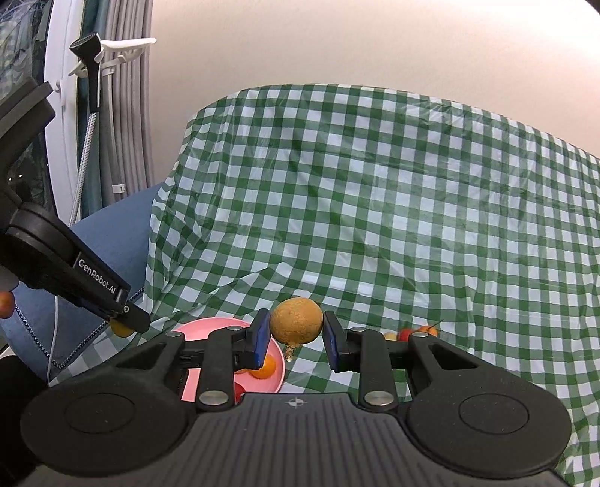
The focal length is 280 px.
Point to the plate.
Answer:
(210, 327)

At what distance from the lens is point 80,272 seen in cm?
10.8

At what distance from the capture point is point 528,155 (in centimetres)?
52.5

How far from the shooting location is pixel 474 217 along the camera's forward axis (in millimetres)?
577

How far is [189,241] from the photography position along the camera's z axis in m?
0.605

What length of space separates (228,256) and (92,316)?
0.335 meters

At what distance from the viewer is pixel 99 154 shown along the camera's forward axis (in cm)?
73.4

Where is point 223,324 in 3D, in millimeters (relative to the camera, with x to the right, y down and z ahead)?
(-126, 126, 454)

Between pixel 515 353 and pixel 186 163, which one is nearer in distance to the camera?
pixel 515 353

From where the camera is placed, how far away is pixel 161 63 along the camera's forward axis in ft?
2.716

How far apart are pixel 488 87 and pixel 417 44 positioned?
245 mm

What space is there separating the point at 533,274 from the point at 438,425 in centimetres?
67.9

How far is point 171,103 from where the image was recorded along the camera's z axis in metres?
0.898

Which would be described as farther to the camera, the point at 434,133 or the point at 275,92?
the point at 275,92

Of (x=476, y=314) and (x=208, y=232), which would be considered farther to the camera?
(x=208, y=232)

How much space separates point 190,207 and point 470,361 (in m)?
0.643

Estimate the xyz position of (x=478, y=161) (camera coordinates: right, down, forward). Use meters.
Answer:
(0.454, -0.225, 0.572)

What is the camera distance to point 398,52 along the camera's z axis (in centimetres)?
61.9
